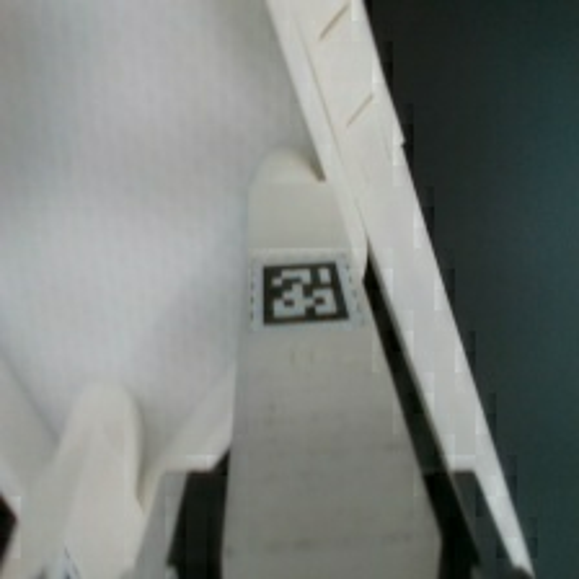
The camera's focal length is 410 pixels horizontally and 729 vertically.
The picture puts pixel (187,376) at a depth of 194 mm.
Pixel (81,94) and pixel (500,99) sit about 181 mm from each other.
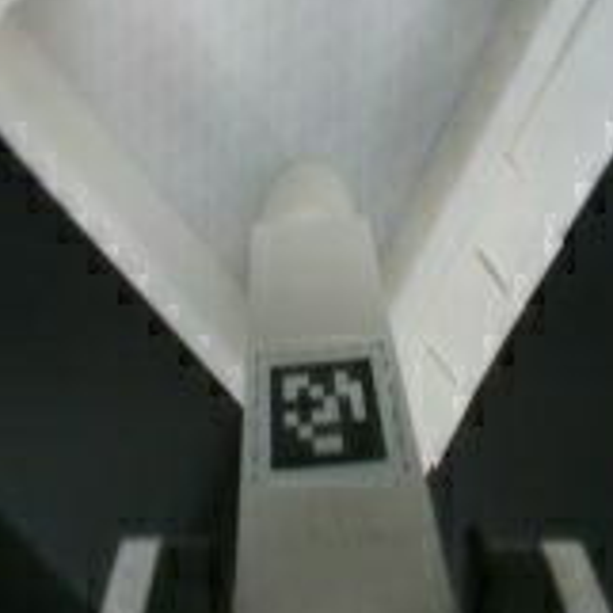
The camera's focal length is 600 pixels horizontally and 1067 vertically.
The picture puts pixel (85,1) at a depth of 174 mm.
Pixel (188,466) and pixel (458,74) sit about 119 mm from each other.
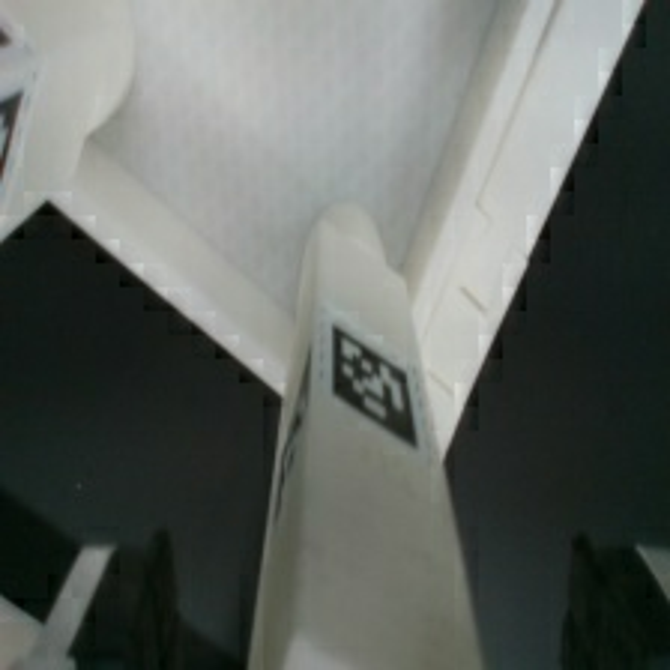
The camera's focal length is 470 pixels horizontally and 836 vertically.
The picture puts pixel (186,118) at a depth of 172 mm.
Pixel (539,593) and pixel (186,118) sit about 199 mm from each other.
